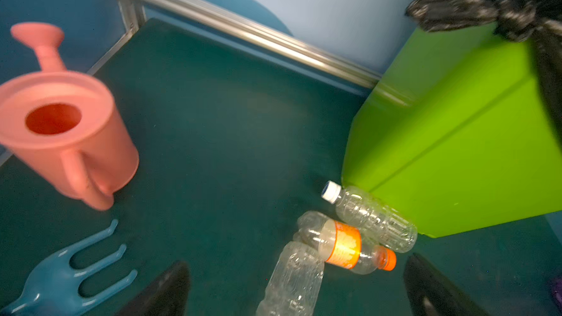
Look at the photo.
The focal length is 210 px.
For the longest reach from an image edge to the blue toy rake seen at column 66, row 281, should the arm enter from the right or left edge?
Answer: Right
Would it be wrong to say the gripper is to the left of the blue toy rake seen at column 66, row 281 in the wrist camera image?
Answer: Yes
